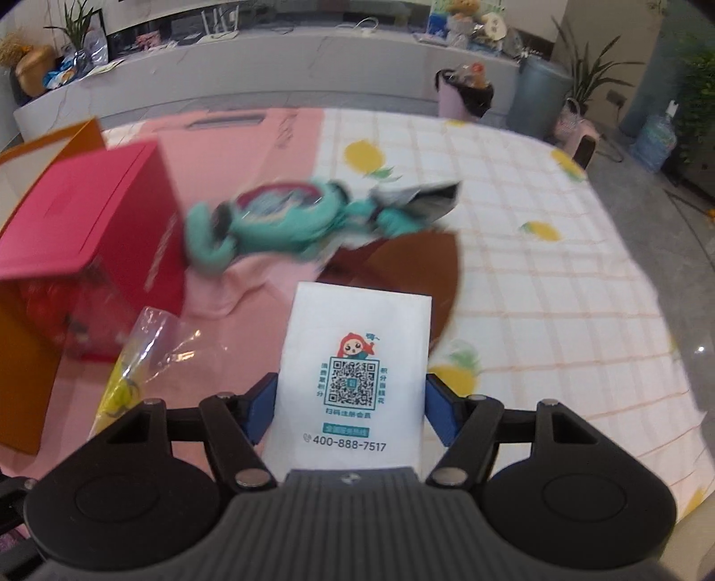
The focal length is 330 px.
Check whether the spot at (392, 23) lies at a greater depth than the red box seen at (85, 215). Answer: Yes.
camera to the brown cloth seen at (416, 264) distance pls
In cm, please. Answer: ~25.3 cm.
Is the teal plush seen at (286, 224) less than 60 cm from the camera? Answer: Yes.
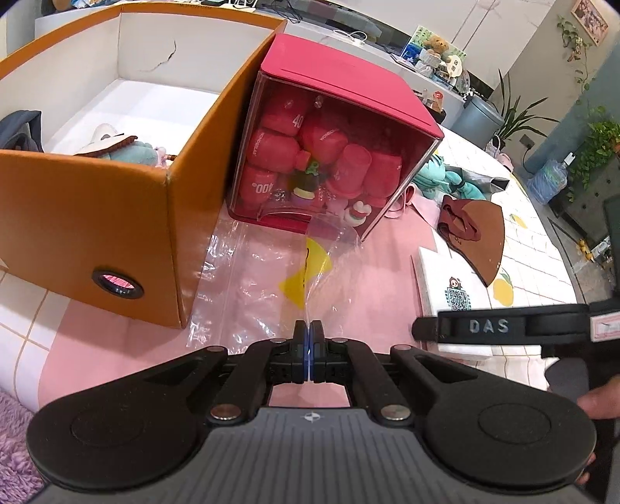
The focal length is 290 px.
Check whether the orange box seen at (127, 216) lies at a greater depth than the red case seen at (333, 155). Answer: No.
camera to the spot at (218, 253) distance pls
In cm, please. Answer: ~18.9 cm.
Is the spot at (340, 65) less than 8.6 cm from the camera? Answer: No.
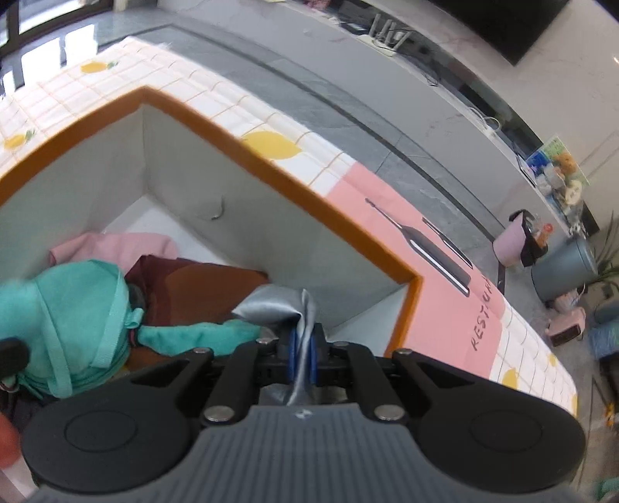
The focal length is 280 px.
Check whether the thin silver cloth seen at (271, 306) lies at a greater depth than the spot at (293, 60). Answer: No.
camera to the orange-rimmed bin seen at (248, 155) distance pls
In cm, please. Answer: ~14.7 cm.
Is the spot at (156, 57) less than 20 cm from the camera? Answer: No.
